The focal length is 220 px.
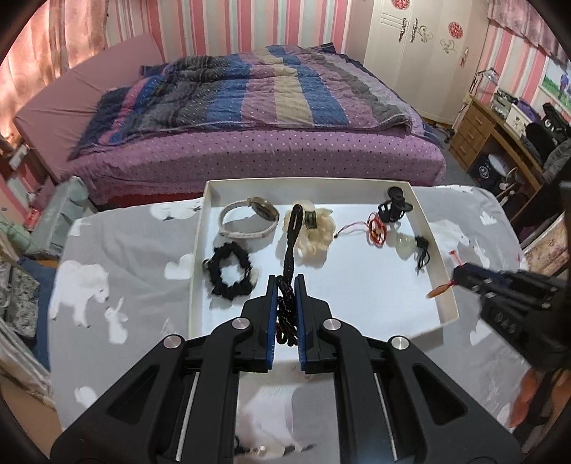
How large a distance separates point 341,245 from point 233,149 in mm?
718

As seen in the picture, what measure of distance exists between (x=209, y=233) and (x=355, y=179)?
0.741 feet

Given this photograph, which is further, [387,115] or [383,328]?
[387,115]

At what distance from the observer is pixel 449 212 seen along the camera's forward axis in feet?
1.12

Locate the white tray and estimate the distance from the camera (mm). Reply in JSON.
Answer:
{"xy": [450, 303], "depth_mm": 224}

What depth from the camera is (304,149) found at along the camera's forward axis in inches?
34.47

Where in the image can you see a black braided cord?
[289, 246]

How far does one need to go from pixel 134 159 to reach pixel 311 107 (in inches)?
33.99

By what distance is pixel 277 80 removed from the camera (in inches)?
44.42

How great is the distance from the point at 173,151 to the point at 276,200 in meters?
0.75

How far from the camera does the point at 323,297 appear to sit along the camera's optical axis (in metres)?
0.25

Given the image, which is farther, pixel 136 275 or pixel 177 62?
pixel 177 62

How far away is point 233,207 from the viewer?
28.6cm

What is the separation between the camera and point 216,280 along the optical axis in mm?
237

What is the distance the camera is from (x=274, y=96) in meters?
0.98

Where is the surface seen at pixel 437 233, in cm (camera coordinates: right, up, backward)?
(26.0, -1.1, -31.4)

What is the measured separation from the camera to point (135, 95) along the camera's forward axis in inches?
37.21

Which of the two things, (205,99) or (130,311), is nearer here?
(130,311)

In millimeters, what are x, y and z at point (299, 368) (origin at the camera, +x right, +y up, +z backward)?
(16, -153, -206)
